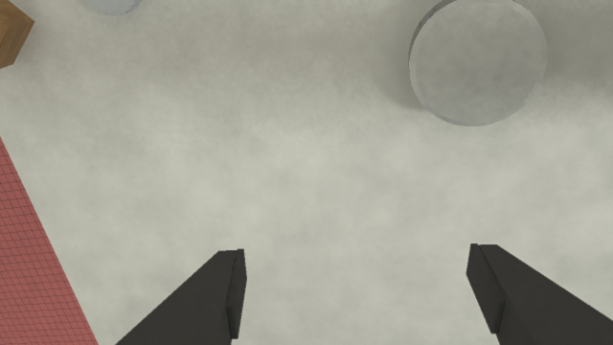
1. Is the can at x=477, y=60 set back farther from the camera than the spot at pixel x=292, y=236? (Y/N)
N
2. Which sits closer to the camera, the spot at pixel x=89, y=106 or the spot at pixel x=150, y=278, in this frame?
the spot at pixel x=89, y=106
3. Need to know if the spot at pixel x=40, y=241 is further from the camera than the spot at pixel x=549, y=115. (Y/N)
Y
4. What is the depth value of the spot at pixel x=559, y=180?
38.2 cm
